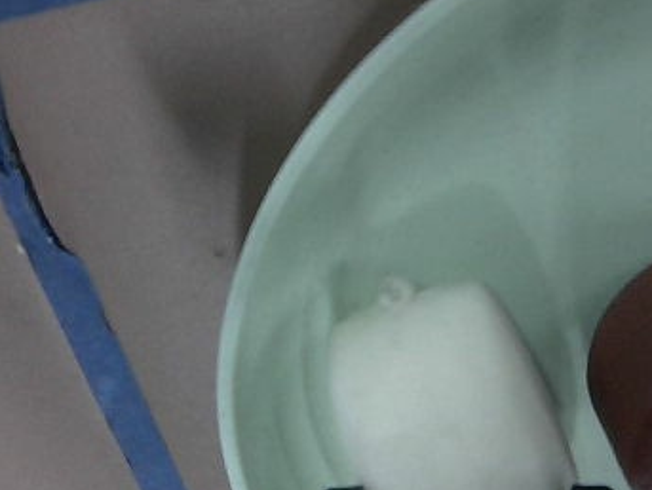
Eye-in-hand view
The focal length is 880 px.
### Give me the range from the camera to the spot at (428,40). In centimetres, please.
12.9 centimetres

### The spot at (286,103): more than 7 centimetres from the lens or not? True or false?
true

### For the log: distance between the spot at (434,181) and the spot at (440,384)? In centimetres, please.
3.7 centimetres

